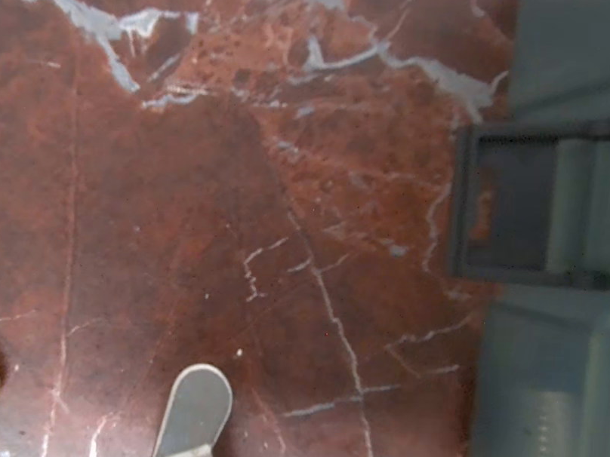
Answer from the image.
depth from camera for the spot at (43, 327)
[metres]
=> 0.118m.
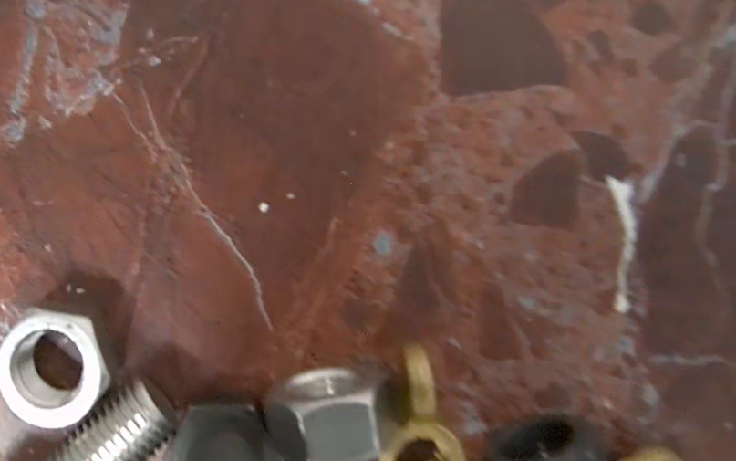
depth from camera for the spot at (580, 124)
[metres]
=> 0.148m.
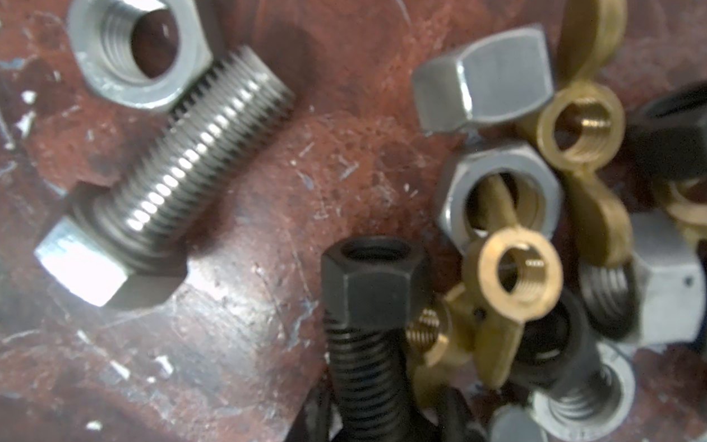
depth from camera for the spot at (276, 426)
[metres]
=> 0.105m.
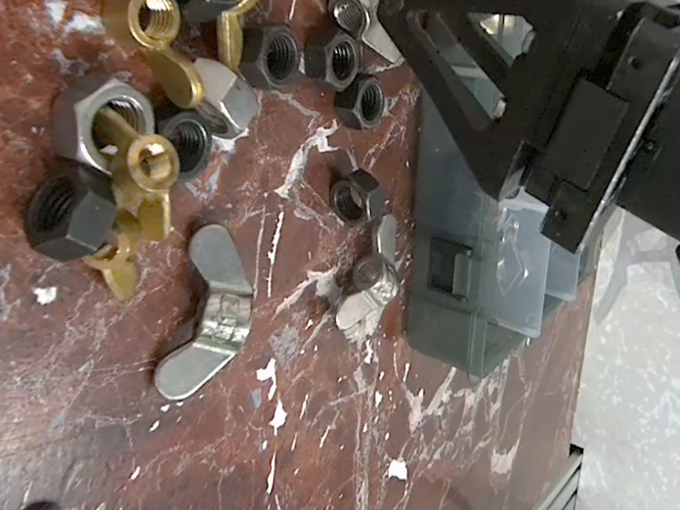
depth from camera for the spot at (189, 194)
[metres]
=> 0.226m.
